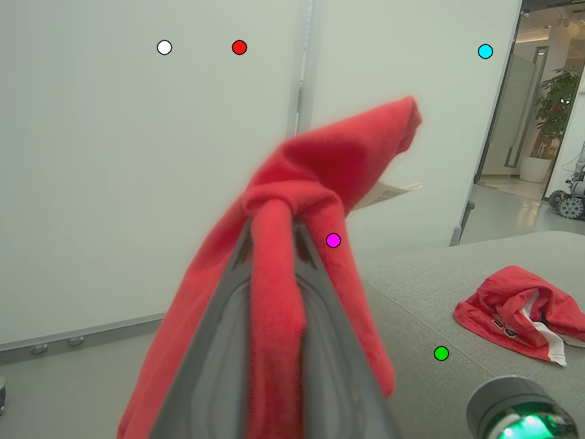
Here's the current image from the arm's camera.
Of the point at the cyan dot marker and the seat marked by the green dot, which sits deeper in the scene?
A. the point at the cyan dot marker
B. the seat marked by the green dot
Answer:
A
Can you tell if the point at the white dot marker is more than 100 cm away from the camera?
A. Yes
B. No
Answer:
B
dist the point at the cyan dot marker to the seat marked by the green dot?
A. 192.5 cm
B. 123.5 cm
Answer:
B
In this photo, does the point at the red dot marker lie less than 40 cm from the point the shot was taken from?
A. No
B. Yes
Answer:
A
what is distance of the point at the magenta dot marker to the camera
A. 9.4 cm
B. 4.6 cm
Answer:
A
